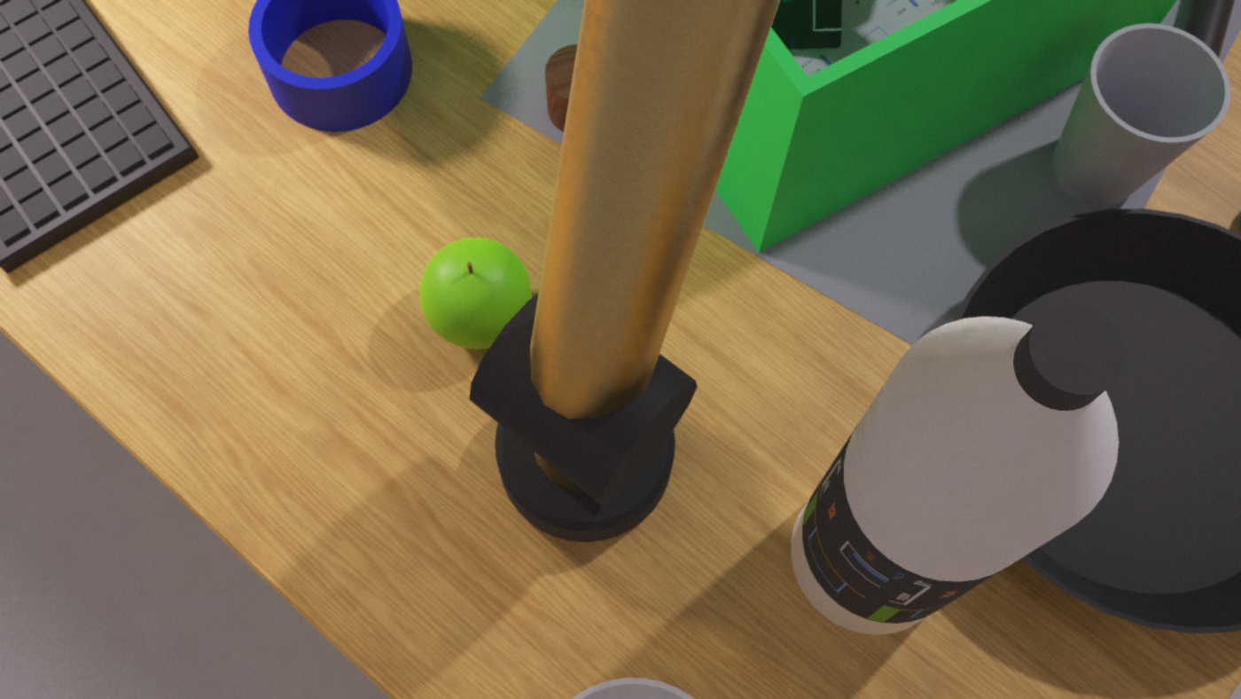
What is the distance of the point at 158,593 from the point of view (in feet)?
4.483

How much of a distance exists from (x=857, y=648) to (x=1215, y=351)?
279 millimetres

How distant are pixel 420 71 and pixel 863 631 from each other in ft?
1.426

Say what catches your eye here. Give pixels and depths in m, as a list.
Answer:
- bottle (962,467): 0.429 m

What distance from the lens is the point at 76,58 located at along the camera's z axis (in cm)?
76.1

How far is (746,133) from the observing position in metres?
0.666

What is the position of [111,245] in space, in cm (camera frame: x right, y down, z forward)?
(-30.4, -6.2, 73.4)

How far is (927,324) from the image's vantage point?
2.378 feet

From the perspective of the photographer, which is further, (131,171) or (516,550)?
(131,171)

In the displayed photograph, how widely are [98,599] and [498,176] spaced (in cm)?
87.7

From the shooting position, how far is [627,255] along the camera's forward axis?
43.8 centimetres

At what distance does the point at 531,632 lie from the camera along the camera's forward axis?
657 millimetres

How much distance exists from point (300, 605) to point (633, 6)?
1.414 feet

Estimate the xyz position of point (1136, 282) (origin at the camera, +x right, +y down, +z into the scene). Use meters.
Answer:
(0.308, -0.040, 0.732)

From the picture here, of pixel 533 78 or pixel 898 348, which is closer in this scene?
pixel 898 348

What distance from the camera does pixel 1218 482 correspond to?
2.261 ft

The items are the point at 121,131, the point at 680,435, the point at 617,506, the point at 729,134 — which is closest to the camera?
the point at 729,134

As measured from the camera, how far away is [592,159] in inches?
15.86
